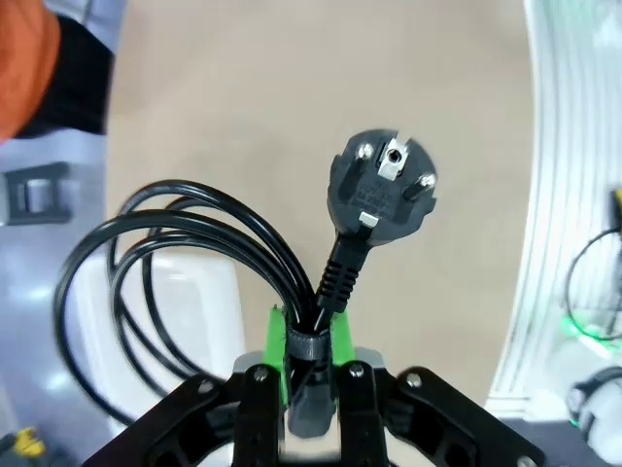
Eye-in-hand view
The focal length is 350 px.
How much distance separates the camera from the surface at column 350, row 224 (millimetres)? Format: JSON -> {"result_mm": 115}
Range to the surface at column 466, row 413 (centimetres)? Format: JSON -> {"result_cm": 8.5}
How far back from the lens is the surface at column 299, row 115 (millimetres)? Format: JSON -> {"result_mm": 411}
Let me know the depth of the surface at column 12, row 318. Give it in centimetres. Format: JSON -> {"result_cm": 197.2}
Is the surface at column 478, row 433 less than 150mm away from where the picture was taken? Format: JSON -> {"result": true}
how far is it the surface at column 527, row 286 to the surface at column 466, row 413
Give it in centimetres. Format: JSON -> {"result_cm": 54.2}
